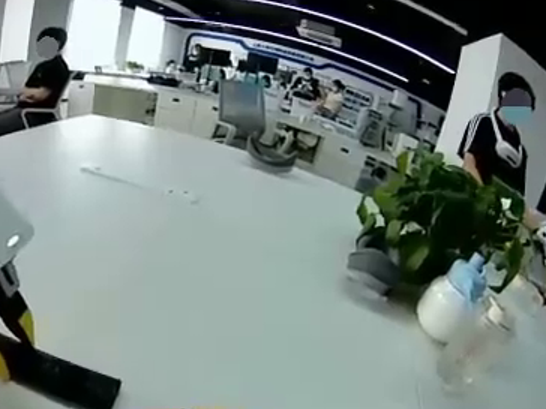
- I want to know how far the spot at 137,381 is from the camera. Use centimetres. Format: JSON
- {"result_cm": 24.6}
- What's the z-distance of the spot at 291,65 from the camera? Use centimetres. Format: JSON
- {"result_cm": 543.6}
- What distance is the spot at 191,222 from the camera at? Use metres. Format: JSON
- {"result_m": 0.567}
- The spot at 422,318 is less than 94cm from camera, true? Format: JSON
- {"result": true}
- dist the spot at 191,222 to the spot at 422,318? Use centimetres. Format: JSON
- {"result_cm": 45.7}
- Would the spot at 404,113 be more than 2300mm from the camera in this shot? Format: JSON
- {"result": true}
